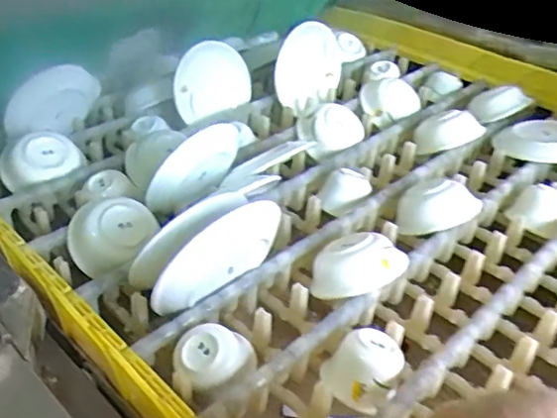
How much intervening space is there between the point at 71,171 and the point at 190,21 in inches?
15.60

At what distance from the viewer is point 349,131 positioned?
0.915 metres

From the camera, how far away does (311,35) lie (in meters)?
1.005

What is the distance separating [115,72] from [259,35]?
32.5cm

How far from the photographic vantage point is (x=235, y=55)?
38.40 inches

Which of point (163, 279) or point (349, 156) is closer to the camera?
point (163, 279)

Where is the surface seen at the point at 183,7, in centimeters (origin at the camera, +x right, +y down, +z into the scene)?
(-16.7, -35.5, 102.6)

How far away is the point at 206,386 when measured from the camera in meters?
0.536

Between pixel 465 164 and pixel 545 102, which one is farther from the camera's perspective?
pixel 545 102

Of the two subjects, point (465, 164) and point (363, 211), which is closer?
point (363, 211)

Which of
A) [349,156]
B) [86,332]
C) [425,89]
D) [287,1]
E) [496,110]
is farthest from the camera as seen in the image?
[287,1]

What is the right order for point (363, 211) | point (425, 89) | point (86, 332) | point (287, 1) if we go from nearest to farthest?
1. point (86, 332)
2. point (363, 211)
3. point (425, 89)
4. point (287, 1)

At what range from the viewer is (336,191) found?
31.43 inches

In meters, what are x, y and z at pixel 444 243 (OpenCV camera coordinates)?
(0.204, 0.042, 0.716)

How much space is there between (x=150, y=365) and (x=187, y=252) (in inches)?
4.67

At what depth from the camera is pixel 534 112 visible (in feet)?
3.444

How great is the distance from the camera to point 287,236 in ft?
2.428

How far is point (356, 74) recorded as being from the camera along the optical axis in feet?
3.774

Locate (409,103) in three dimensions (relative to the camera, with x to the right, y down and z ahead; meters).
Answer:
(0.228, -0.183, 1.012)

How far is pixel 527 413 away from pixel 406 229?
1.502ft

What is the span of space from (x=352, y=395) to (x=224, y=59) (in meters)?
0.623

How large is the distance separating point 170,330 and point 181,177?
207mm

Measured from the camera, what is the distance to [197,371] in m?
0.537
